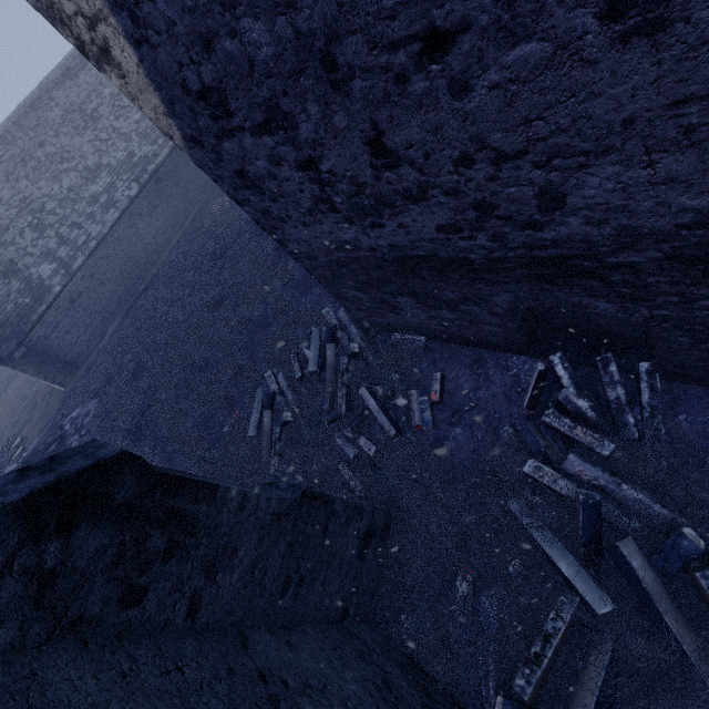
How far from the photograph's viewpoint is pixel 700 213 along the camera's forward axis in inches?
90.3

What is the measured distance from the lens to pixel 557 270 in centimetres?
338

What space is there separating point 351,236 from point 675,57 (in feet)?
10.7

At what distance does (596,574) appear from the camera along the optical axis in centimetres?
358

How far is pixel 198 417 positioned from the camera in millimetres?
9703

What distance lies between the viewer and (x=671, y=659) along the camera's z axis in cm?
305

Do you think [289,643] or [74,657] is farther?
[289,643]

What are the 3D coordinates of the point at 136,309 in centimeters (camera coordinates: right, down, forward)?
(-1170, -241, 1905)

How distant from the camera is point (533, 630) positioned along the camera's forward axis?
12.1 ft

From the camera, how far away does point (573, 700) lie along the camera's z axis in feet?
10.4

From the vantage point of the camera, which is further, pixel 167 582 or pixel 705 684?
pixel 705 684

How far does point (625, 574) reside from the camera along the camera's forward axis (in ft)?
10.9

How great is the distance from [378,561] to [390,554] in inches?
7.2

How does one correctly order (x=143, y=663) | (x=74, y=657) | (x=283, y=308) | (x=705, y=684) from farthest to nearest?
(x=283, y=308) → (x=705, y=684) → (x=143, y=663) → (x=74, y=657)

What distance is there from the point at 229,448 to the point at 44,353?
17716 millimetres

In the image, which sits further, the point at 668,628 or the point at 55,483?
the point at 668,628

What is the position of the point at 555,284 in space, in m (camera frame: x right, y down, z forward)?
(2.03, -0.71, 3.57)

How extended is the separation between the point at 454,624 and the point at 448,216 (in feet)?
14.4

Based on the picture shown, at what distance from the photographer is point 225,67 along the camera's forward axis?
9.99 feet

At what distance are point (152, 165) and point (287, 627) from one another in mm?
24373

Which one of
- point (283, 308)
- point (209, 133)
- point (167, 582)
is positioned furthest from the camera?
point (283, 308)

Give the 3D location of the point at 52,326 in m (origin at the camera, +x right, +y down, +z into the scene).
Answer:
(-16.10, -1.51, 18.91)

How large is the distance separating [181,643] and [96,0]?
208 inches
